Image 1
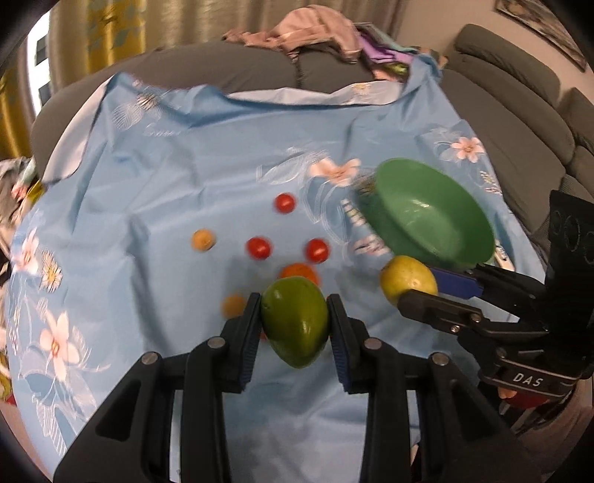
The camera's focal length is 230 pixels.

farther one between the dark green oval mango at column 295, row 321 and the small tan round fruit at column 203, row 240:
small tan round fruit
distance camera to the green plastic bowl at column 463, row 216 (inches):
12
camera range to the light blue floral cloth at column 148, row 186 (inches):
11
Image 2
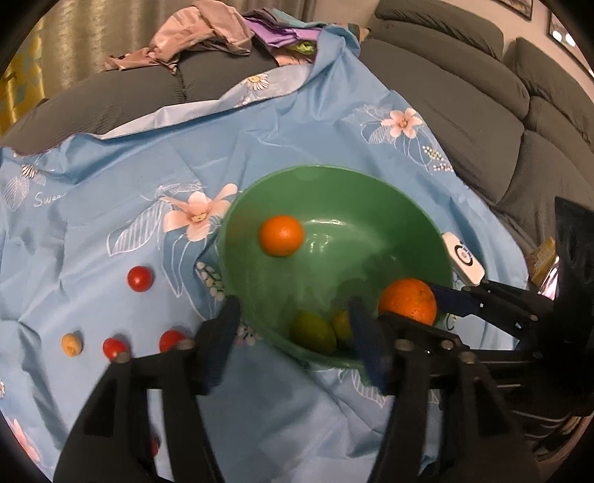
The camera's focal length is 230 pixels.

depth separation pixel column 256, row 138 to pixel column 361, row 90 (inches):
6
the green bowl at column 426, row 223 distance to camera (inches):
8
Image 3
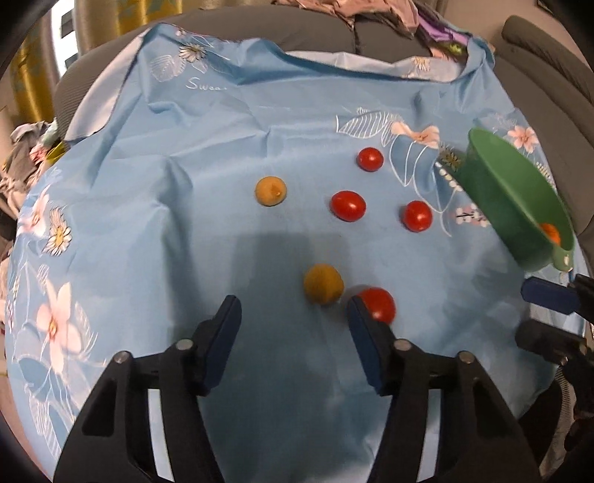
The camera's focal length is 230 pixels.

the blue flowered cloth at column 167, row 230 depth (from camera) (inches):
6
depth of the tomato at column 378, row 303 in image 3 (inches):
5
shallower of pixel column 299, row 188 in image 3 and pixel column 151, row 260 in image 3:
pixel column 151, row 260 in image 3
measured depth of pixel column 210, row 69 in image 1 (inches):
15
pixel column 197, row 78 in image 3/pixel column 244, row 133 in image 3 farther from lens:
pixel column 197, row 78 in image 3
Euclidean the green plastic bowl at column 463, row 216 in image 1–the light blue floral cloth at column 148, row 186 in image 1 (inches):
20
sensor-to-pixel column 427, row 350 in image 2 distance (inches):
4
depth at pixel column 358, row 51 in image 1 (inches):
18
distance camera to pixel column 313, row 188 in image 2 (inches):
10
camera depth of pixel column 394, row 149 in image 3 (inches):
10
